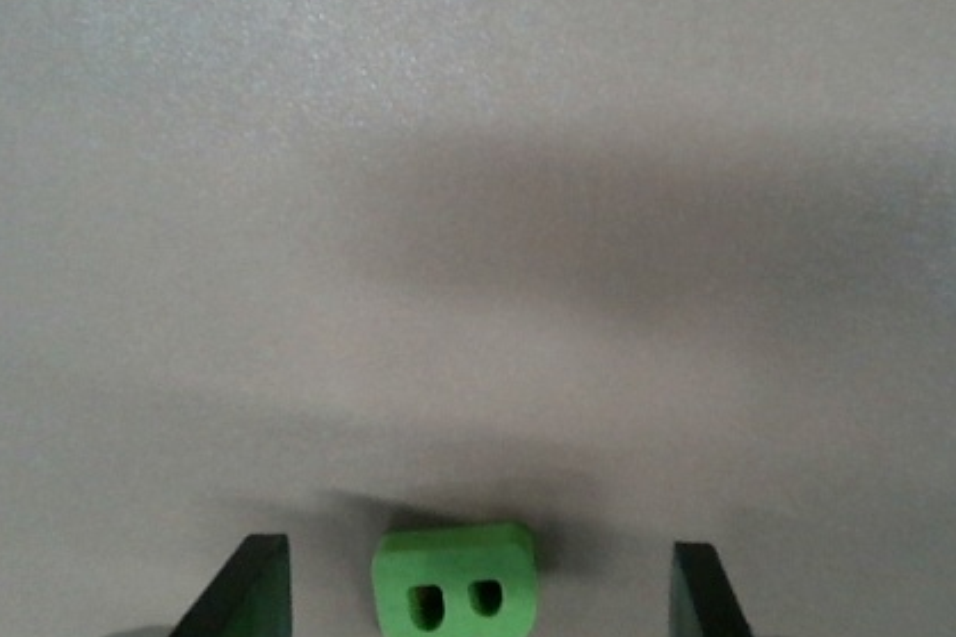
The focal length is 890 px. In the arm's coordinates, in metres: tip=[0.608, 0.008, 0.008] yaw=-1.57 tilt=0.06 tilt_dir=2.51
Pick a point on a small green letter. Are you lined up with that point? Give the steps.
Small green letter: pixel (452, 587)
Where the gripper would land: (480, 591)
Gap right in the picture ≈ -0.006 m
Gap up in the picture ≈ 0.001 m
Picture right, in the arm's axes = (cos(yaw), sin(yaw)) = (cos(-1.57), sin(-1.57)) = (0.001, -1.000)
Picture up, in the arm's axes = (-sin(yaw), cos(yaw)) = (1.000, 0.001)
Move = gap right × picture right + gap up × picture up = -0.006 × (0.001, -1.000) + 0.001 × (1.000, 0.001) = (0.001, 0.006) m
Target = tip + move = (0.608, 0.008) + (0.001, 0.006) = (0.609, 0.014) m
Distance to move = √(0.001² + 0.006²) = 0.006 m
Lined up (within 0.02 m)? 0.006 < 0.02, so yes
